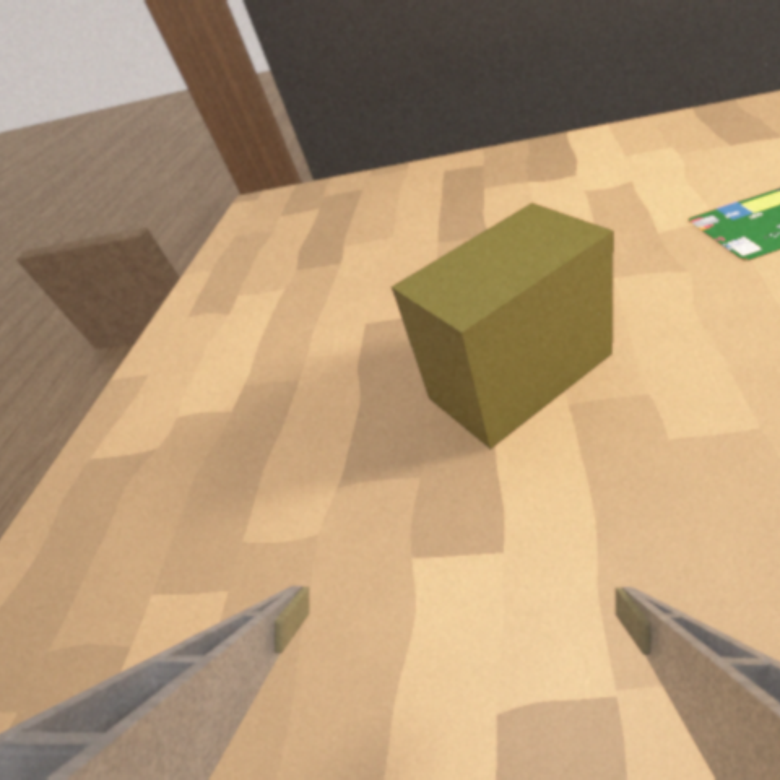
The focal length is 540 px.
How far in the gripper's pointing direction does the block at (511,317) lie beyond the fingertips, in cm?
Around 5.8 centimetres.

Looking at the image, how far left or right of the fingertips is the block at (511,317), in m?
Right by 0.018 metres.

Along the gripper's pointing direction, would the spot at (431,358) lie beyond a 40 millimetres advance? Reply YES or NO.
YES.

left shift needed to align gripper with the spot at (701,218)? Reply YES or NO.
NO.

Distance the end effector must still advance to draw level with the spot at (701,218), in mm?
Around 179 millimetres.

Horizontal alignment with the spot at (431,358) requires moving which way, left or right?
Left.

